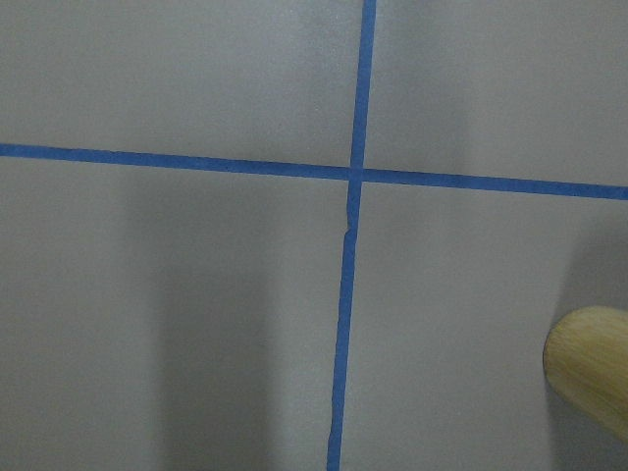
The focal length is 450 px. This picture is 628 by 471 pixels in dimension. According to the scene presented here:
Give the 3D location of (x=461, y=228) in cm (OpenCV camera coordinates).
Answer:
(11.2, -0.4, 34.8)

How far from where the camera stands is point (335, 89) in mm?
347

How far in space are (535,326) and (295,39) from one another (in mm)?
286

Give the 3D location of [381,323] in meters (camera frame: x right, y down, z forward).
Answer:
(0.051, 0.069, 0.352)

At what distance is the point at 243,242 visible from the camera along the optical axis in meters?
0.353

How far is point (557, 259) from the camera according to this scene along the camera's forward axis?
34.6 cm

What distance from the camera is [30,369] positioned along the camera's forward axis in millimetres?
362

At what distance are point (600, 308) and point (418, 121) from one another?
19.5 centimetres

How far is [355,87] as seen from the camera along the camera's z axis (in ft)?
1.136

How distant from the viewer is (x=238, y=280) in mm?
354

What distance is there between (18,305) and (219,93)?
0.232 m

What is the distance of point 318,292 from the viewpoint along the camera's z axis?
1.158ft

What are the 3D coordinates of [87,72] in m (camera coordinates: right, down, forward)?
(-0.177, -0.126, 0.352)

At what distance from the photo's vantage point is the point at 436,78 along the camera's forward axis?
0.344 metres

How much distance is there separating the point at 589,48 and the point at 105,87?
37.0 centimetres

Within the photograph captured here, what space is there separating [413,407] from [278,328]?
0.122 metres

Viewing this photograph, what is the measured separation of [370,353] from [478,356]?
0.083 meters

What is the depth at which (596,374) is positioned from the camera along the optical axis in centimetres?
28.3
